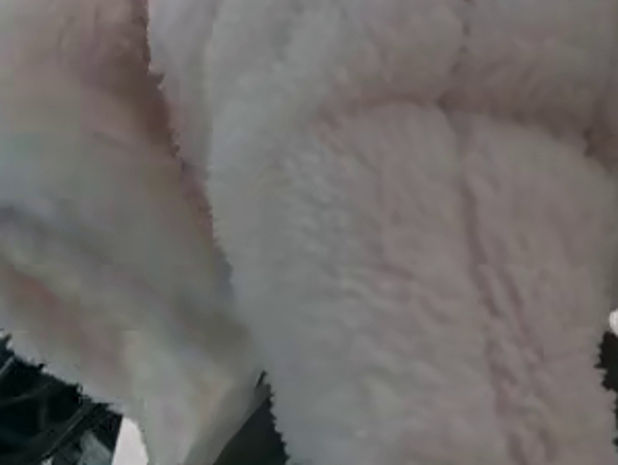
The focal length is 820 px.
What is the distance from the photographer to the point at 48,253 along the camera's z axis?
0.291ft

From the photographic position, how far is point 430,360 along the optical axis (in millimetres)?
54

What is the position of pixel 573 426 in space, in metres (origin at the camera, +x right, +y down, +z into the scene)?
(0.018, 0.013, 0.055)

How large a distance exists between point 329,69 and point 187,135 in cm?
2.0

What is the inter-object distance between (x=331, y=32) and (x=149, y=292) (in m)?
0.040

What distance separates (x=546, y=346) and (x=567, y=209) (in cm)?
1.1

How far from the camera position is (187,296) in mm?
87

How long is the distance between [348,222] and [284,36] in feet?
0.053

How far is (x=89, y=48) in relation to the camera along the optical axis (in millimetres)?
78

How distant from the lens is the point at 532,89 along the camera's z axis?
61 millimetres

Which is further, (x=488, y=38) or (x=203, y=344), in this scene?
(x=203, y=344)

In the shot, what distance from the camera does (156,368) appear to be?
0.099 metres

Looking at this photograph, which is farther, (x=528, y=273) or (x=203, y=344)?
(x=203, y=344)

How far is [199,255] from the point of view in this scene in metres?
0.082

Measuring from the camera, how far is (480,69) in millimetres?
60

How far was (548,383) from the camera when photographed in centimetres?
5.5

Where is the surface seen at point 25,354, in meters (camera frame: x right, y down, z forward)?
(-0.035, 0.015, 0.103)

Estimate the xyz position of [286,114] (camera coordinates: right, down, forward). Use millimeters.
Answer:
(-2, -9, 61)

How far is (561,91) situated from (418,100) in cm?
1.1
